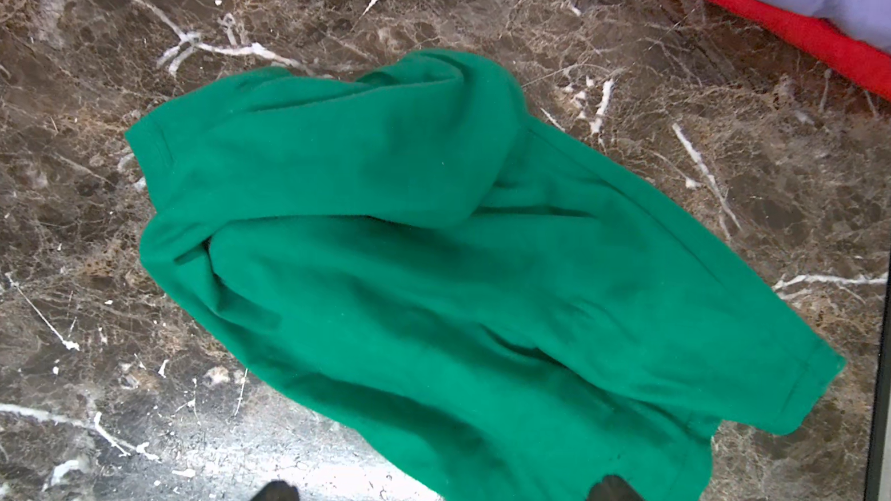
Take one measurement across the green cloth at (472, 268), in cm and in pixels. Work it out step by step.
Physical span: about 23.4 cm
Edge pixels: (333, 417), (587, 146)
Span in pixels = sqrt((587 - 333)^2 + (417 - 146)^2) = 371 px
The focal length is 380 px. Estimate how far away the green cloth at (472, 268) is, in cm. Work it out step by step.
Distance from the camera = focal length * physical span / span in pixels = 380 * 23.4 / 371 = 24.0 cm
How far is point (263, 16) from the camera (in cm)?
25.8
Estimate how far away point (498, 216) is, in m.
0.248
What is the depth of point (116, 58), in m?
0.250
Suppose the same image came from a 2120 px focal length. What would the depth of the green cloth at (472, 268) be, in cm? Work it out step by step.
Distance from the camera = focal length * physical span / span in pixels = 2120 * 23.4 / 371 = 133.7 cm
